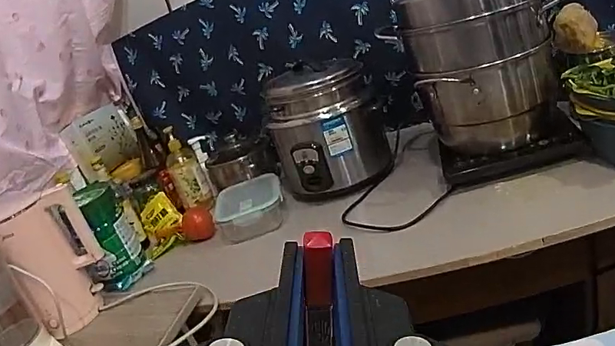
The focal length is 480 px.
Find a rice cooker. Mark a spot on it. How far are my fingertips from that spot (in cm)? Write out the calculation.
Where the fingertips would meet: pixel (324, 271), depth ≈ 12.9 cm
Rice cooker: pixel (323, 114), depth ≈ 94.9 cm
Forward = object depth − fingertip depth = 94.9 − 12.9 = 82.0 cm
Right of the fingertips ≈ 0.5 cm
Down from the fingertips ≈ -8.8 cm
Straight-line distance = √(forward² + right² + down²) = √(82.0² + 0.5² + (-8.8)²) = 82.5 cm
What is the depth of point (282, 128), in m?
0.985
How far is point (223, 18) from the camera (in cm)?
120.6
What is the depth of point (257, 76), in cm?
125.8
